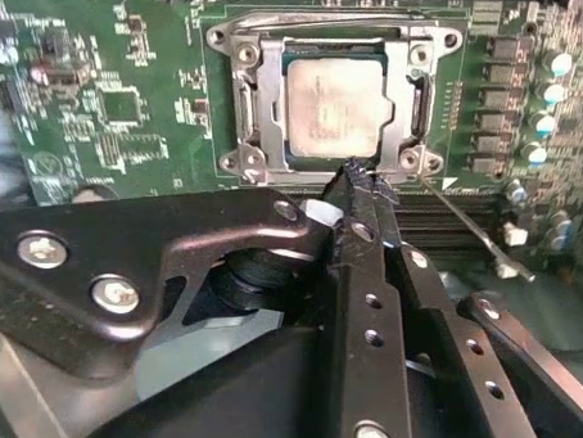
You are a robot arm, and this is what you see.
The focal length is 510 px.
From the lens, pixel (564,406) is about 91 mm away.
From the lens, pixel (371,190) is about 147 mm away.
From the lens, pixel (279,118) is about 218 mm away.
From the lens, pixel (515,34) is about 201 mm away.
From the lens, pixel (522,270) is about 243 mm away.
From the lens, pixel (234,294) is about 108 mm away.
